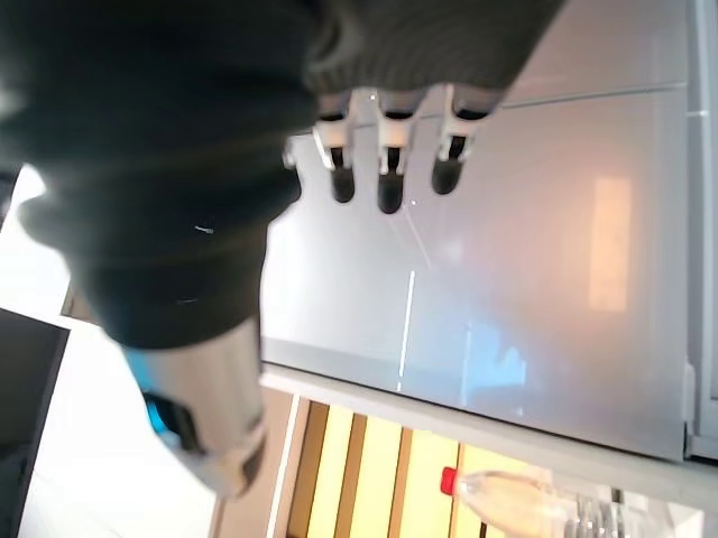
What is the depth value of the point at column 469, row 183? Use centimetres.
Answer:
Maybe 49.2cm.
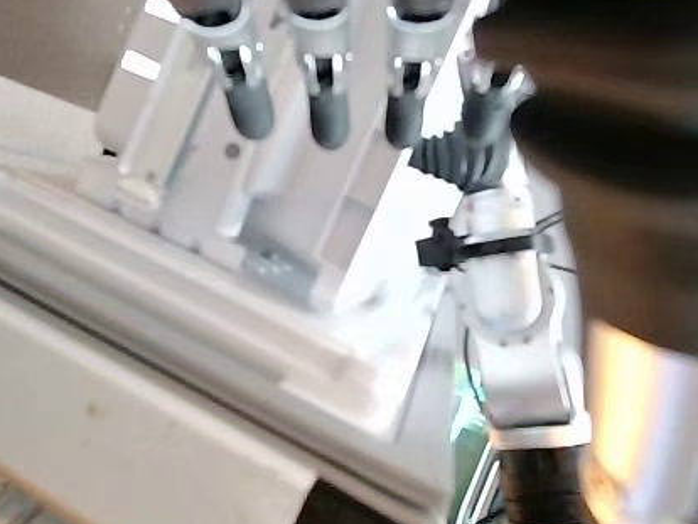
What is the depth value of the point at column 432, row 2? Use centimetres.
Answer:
Maybe 16.5cm.
